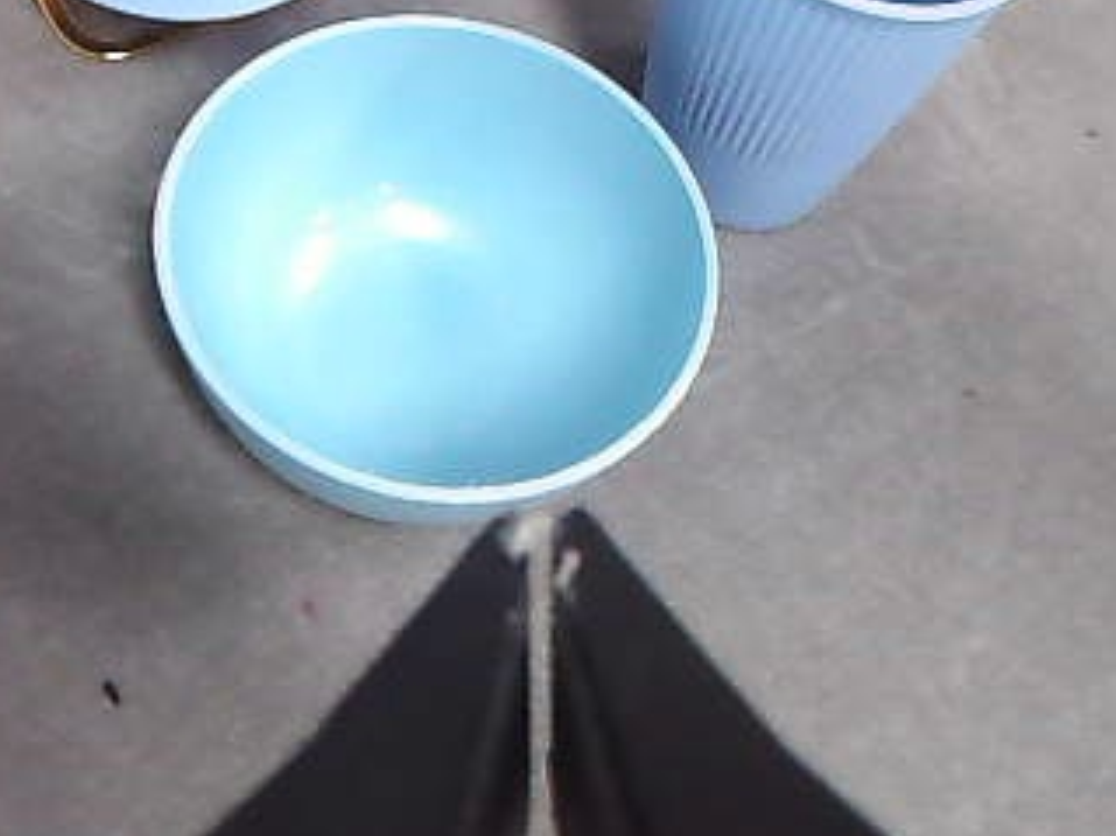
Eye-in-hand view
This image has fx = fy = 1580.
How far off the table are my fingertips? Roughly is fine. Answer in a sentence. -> The drop is 227mm.
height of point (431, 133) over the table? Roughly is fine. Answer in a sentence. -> It's 32mm up.
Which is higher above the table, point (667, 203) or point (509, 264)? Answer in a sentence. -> It's point (667, 203).
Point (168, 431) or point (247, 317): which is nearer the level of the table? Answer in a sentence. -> It's point (168, 431).
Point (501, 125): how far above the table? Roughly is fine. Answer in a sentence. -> Its height is 37mm.
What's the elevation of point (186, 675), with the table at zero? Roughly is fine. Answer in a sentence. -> Its height is 0mm.
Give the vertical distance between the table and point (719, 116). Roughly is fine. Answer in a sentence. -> Its height is 51mm.
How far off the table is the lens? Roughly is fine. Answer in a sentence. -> It's 343mm up.
